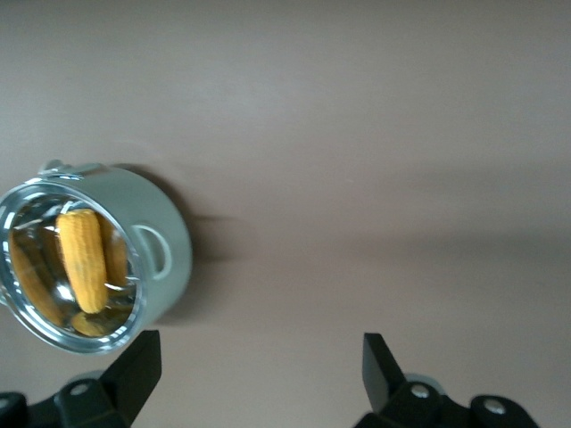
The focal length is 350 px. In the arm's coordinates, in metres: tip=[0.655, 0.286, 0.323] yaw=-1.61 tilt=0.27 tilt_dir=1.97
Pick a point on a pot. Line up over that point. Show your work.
Pot: at (165, 254)
Spot straight below the gripper: (335, 205)
Offset right in the picture ≈ -0.212 m
Offset up in the picture ≈ -0.055 m
Picture right, in the arm's axes = (cos(yaw), sin(yaw)) = (cos(-1.61), sin(-1.61)) = (-0.039, -0.999)
Picture up, in the arm's axes = (-sin(yaw), cos(yaw)) = (0.999, -0.039)
Move = offset right × picture right + offset up × picture up = -0.212 × (-0.039, -0.999) + (-0.055) × (0.999, -0.039) = (-0.047, 0.214) m
New position = tip + move = (0.655, 0.286) + (-0.047, 0.214) = (0.608, 0.500) m
Distance to move = √((-0.047)² + 0.214²) = 0.219 m
Lined up already (within 0.02 m)? 0.219 ≥ 0.02, so no
